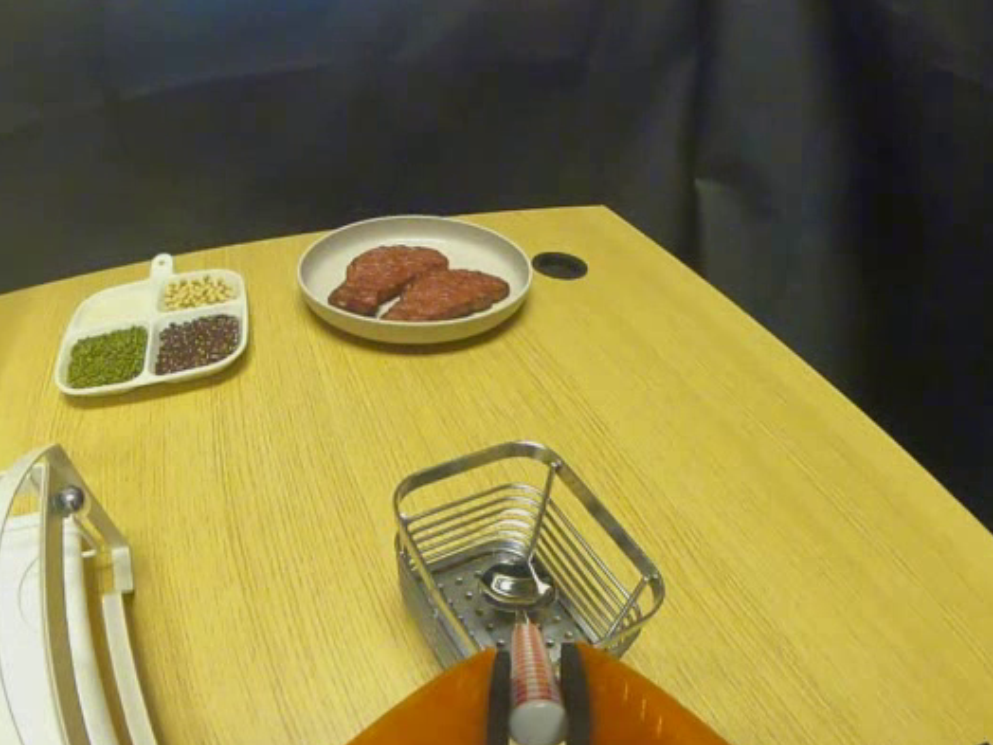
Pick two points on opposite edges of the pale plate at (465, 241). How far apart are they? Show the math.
Real size ≈ 20.4 cm
Edge pixels: (300, 280), (531, 280)
Size in the image = 531 - 300 = 231 px
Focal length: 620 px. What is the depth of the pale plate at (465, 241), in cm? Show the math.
Depth = focal length × real size / size in the image = 620 × 20.4 / 231 = 54.8 cm
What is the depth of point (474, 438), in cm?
39.5
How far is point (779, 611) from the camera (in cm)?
30.2
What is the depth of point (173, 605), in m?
0.261
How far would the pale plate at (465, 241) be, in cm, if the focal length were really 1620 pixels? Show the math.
Depth = focal length × real size / size in the image = 1620 × 20.4 / 231 = 143.1 cm
